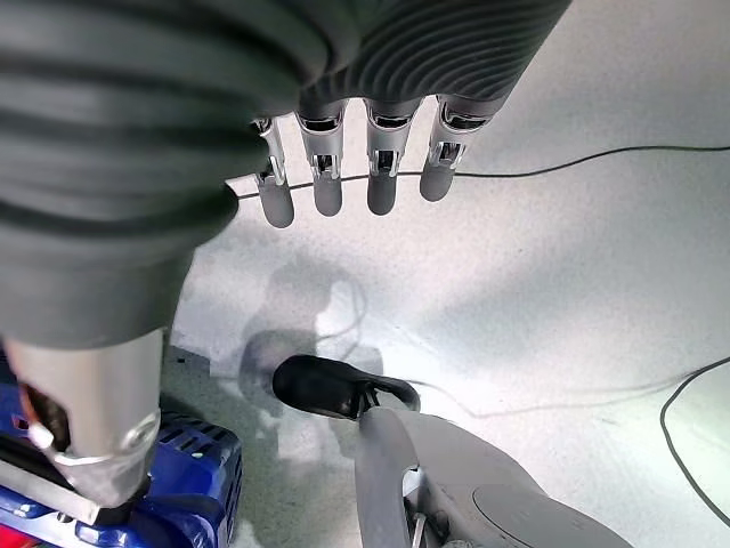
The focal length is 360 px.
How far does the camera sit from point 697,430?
0.517 meters

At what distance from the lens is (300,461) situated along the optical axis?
18.72 inches

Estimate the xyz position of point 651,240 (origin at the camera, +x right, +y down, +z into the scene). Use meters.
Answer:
(0.450, -0.078, 0.536)

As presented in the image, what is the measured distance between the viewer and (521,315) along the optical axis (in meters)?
0.515

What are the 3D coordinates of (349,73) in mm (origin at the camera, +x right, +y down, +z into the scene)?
(0, -43, 71)

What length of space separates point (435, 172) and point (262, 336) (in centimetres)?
38.7

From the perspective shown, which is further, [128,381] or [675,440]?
[675,440]

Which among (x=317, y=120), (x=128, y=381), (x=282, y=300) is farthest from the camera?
(x=282, y=300)

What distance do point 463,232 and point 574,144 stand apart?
218 millimetres

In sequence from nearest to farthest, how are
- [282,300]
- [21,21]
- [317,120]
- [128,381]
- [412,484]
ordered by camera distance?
[21,21] → [128,381] → [317,120] → [412,484] → [282,300]

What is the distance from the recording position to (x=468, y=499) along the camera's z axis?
0.146 meters

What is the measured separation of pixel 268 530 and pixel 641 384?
1.804 ft

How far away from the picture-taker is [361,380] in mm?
445

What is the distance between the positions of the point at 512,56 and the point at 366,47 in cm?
3.2

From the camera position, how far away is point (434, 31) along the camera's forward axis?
0.206ft

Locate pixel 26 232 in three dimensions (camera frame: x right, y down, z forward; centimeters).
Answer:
(-3.4, -0.6, 3.8)

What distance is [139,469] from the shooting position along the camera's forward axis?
0.277 ft

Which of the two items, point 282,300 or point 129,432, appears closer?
point 129,432

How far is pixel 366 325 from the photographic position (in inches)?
19.95

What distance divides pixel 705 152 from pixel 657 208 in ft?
0.439

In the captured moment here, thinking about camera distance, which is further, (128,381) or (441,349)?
(441,349)

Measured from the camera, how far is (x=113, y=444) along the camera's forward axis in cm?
6.3

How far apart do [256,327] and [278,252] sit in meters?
0.109
